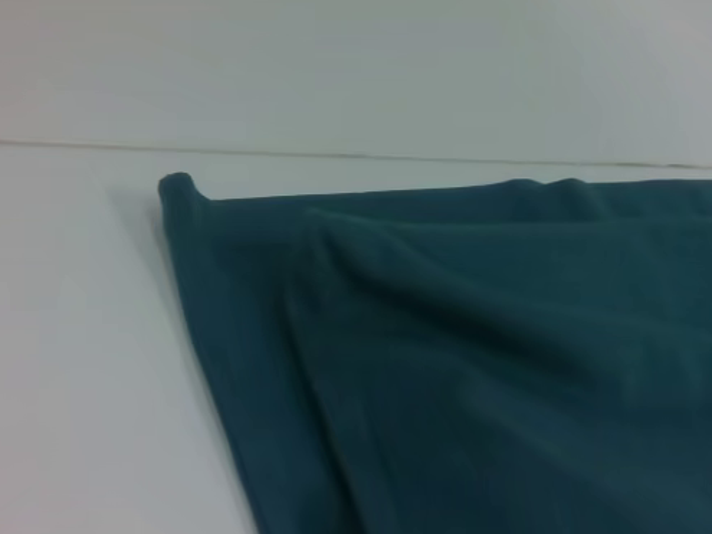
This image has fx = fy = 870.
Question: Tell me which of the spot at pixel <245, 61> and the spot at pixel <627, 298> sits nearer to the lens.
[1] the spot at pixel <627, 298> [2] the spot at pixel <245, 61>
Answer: [1] the spot at pixel <627, 298>

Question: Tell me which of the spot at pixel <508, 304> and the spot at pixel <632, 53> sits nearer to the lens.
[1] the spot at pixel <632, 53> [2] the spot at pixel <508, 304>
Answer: [2] the spot at pixel <508, 304>

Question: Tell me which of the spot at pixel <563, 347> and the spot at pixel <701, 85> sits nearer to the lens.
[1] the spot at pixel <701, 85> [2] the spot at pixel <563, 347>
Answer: [2] the spot at pixel <563, 347>

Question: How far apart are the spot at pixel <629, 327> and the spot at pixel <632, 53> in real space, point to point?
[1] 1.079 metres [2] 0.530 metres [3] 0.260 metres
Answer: [3] 0.260 metres

